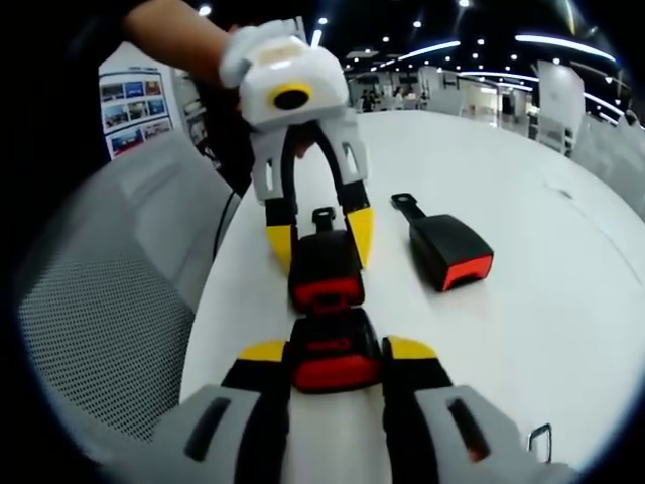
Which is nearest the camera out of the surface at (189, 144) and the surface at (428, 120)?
That would be the surface at (189, 144).
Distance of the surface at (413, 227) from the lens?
0.174 m.
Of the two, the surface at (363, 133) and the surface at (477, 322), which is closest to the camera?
The surface at (477, 322) is the nearer one.
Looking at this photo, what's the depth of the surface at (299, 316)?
It's about 0.152 m away.
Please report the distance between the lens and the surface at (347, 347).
About 0.101 m.
